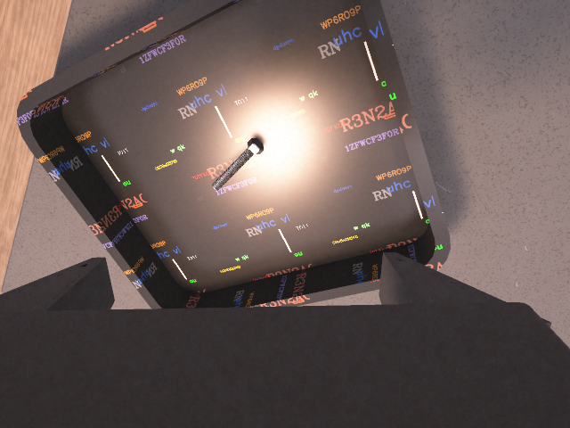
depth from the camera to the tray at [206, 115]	0.21 metres
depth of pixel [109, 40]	0.20 metres
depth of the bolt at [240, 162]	0.21 metres
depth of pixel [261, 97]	0.20 metres
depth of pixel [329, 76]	0.19 metres
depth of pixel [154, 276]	0.26 metres
